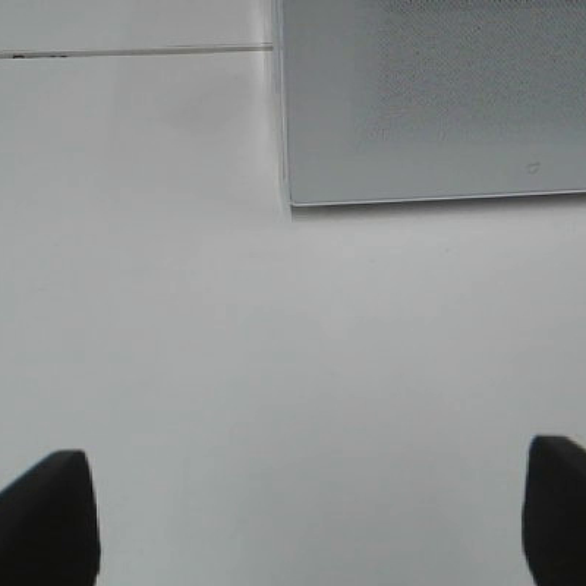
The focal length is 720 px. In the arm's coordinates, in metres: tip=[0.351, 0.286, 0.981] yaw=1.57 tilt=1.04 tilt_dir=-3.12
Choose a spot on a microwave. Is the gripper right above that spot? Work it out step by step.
Microwave: at (525, 95)
Going straight down, the gripper lands: below the image
Offset right in the image ≈ 0.133 m
Offset up in the image ≈ 0.357 m
Image right, in the arm's axes = (cos(yaw), sin(yaw)) = (cos(1.57), sin(1.57)) = (0.001, 1.000)
Image up, in the arm's axes = (-sin(yaw), cos(yaw)) = (-1.000, 0.001)
Move = offset right * image right + offset up * image up = 0.133 * (0.001, 1.000) + 0.357 * (-1.000, 0.001) = (-0.357, 0.133) m
New position = tip + move = (0.351, 0.286) + (-0.357, 0.133) = (-0.006, 0.419) m
Distance to move = sqrt((-0.357)^2 + 0.133^2) = 0.381 m
Lined up (within 0.02 m)? 0.381 >= 0.02, so no
